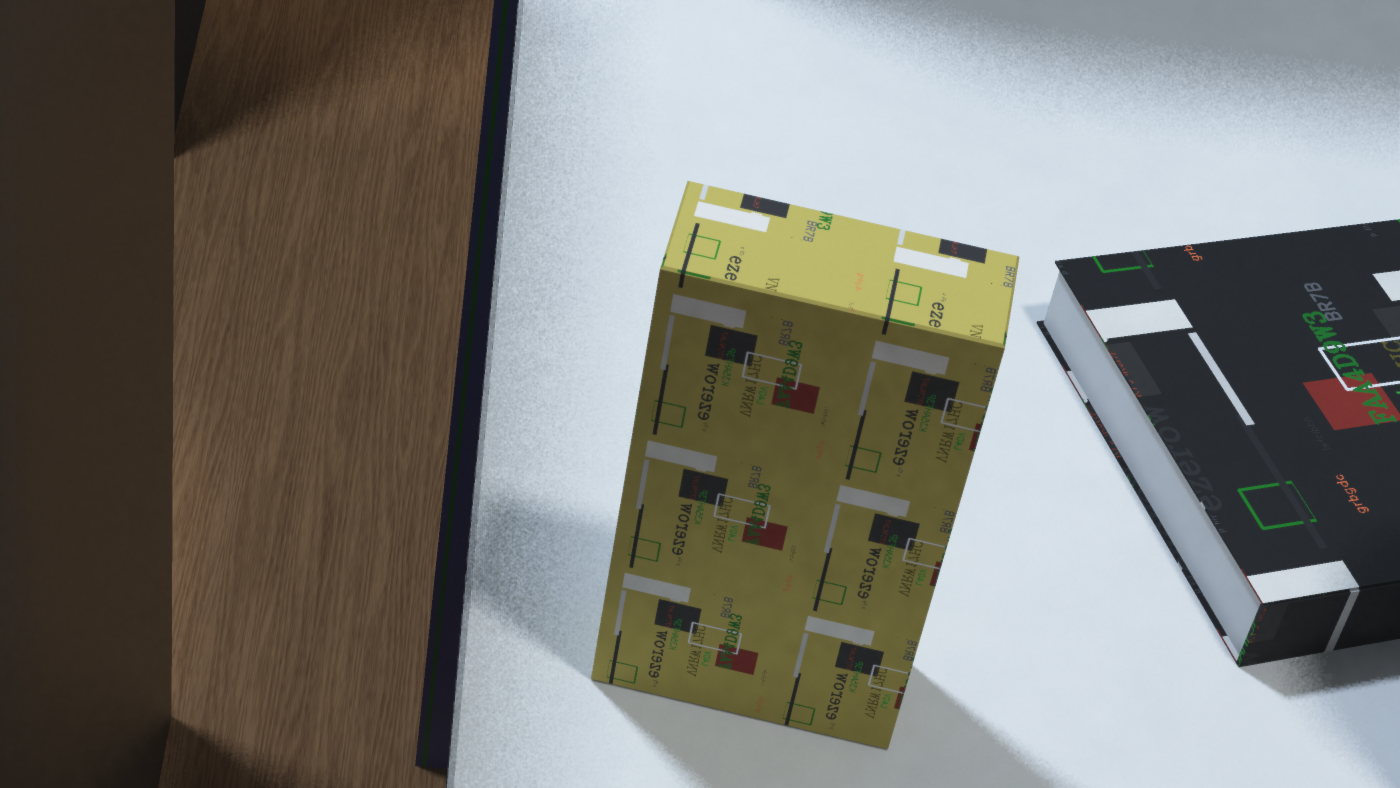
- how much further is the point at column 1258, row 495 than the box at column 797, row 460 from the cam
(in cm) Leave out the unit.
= 14
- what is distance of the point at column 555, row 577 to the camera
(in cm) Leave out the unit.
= 88
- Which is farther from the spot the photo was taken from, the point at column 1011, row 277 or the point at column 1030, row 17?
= point at column 1030, row 17
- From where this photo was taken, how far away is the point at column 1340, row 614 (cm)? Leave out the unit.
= 89
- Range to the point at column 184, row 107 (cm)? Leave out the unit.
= 198
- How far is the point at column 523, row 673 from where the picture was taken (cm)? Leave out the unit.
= 85
